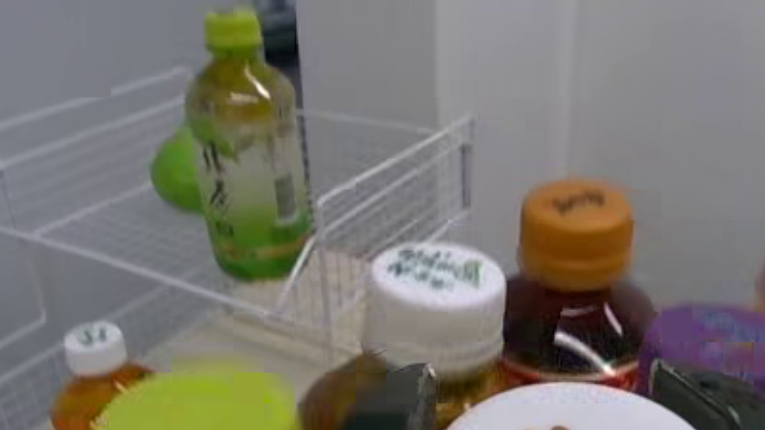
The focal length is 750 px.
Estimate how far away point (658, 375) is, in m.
0.094
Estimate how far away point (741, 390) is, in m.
0.084
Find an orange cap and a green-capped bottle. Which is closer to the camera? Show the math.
Orange cap: at (578, 224), depth ≈ 19.8 cm
Green-capped bottle: at (238, 102), depth ≈ 41.9 cm
Compare the depths: 19.8 < 41.9
Answer: orange cap
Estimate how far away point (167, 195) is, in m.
0.545
